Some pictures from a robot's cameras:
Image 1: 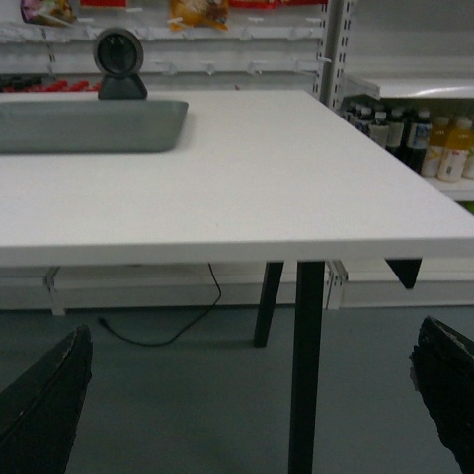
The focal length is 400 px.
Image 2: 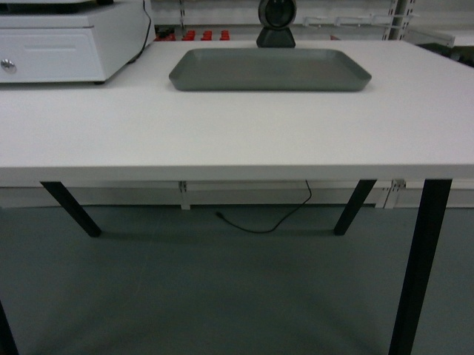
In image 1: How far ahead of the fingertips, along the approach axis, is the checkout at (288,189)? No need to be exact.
Approximately 14 in.
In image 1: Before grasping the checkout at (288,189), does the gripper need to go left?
No.
